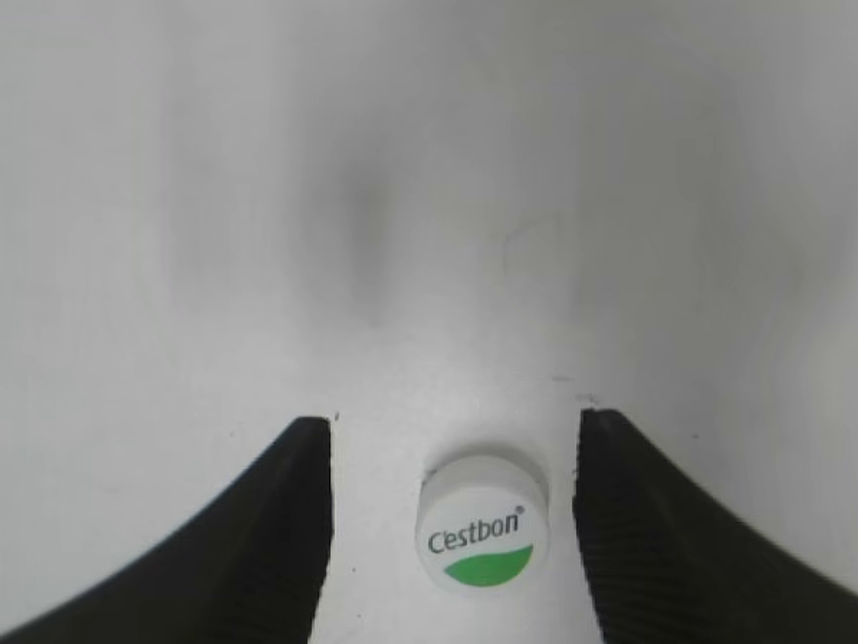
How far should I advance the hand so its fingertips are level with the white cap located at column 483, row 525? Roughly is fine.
2 cm
